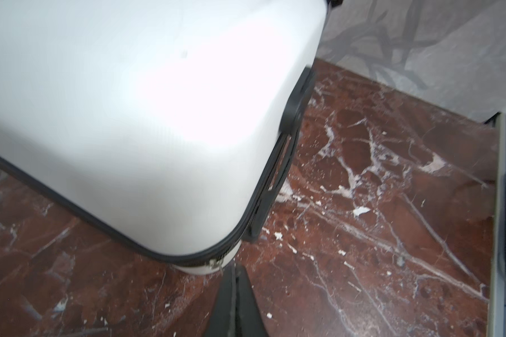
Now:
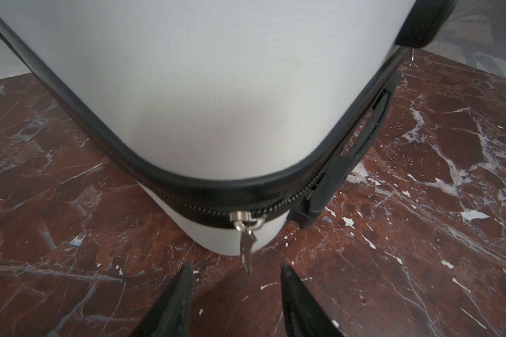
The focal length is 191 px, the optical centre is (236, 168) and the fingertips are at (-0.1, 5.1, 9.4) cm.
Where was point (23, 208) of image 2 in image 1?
[0, 289]
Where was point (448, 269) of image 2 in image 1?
[342, 256]
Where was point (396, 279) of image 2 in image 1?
[310, 271]
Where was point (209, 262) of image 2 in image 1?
[177, 294]
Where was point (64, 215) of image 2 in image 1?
[43, 286]
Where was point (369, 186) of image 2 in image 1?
[293, 202]
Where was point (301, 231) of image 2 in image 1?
[245, 251]
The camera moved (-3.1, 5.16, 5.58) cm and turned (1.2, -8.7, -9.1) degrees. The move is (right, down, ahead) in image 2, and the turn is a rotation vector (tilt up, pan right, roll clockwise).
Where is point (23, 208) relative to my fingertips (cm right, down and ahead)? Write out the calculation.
In image 1: (0, 289)
Lens distortion: small, but non-square pixels can throw off triangulation
Estimated depth ≈ 18.6 cm
Right of the camera ≈ -20.9 cm
Down from the camera ≈ 3.7 cm
From the fingertips = (right, down, depth) − fingertips = (-20.9, 3.7, 18.6) − (-0.1, 5.1, 9.4) = (-20.8, -1.4, 9.2) cm
Is that point where the fingertips would close? no
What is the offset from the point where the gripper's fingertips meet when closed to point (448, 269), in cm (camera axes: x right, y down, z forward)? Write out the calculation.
In image 1: (342, 256)
Lens distortion: small
Corrected for the turn = (342, 256) rotated by (-1.2, 8.7, 9.1) degrees = (367, 290)
Disparity in x = 367 − 448 = -81 px
Pixels from centre = 367 − 236 = 131 px
Depth = (focal length × move right − pixels from centre × move ahead) ÷ disparity = (191 × (-3.1) − 131 × 5.58) ÷ (-81) = (-592.1 − 730.98) ÷ (-81) = -1323.08 ÷ (-81) = 16.3 cm
Right of the camera ≈ 18.2 cm
Down from the camera ≈ 8.2 cm
From the fingertips = (right, down, depth) − fingertips = (18.2, 8.2, 16.3) − (-0.1, 5.1, 9.4) = (18.3, 3.1, 6.9) cm
Is that point where the fingertips would close? no
